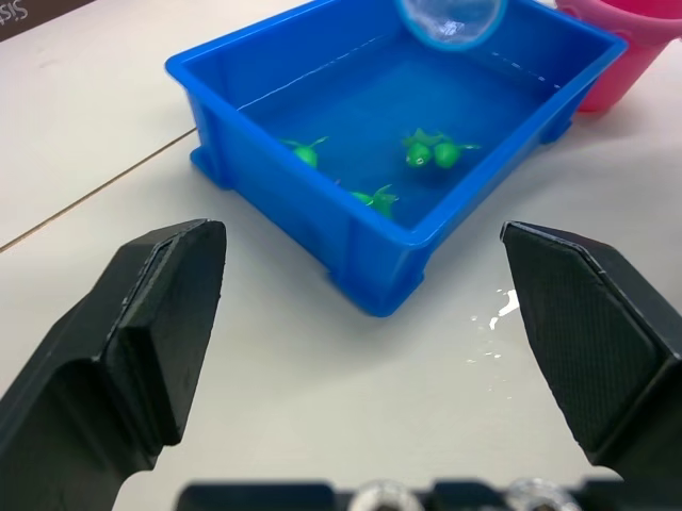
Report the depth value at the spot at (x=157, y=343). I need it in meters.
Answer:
Looks like 0.060 m.
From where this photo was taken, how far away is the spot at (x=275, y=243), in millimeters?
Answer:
It's roughly 275 mm from the lens.
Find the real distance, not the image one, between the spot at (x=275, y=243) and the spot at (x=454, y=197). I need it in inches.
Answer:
Straight line: 4.8 in.
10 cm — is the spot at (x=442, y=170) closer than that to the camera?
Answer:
no
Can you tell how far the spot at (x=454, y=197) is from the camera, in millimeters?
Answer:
Around 207 mm.
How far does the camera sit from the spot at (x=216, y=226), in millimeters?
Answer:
The camera is 94 mm from the spot at (x=216, y=226).
